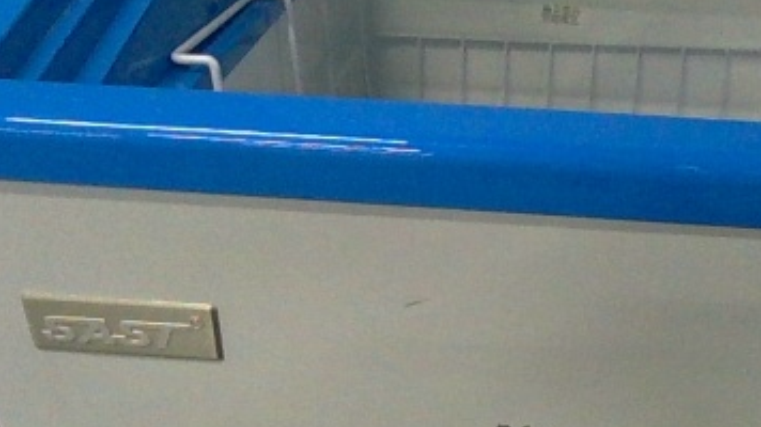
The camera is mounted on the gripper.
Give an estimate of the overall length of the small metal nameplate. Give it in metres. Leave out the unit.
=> 0.068
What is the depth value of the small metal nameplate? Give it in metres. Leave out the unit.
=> 0.294
